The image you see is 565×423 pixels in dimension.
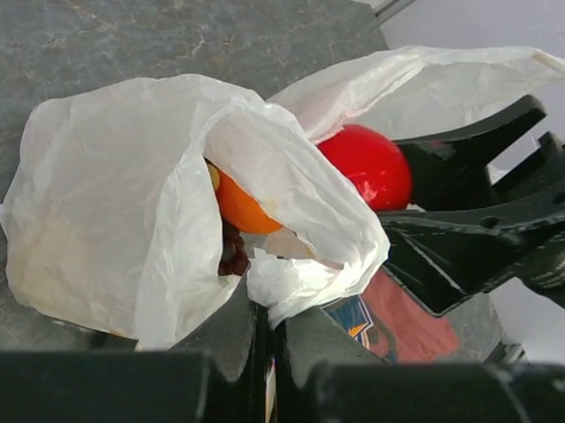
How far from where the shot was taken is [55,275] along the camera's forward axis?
12.61 inches

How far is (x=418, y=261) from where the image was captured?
25.9 centimetres

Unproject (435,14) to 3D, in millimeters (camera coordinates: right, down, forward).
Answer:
(297, -381, 899)

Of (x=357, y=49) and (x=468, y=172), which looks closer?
(x=468, y=172)

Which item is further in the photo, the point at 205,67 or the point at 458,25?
the point at 458,25

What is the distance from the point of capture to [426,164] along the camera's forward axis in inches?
12.12

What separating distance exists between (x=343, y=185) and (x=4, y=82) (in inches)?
14.78

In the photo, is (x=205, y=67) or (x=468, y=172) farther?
(x=205, y=67)

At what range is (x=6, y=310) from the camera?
13.72 inches

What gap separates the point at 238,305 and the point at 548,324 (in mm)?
953

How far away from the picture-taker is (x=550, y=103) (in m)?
0.802

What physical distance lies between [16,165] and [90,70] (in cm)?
13.0

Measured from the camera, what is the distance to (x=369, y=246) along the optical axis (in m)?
0.141

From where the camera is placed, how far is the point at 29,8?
0.433 m

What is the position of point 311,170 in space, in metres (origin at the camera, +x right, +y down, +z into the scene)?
(0.009, -0.013, 0.153)

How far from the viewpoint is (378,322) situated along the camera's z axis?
61.2cm

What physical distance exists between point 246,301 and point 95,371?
7.5cm
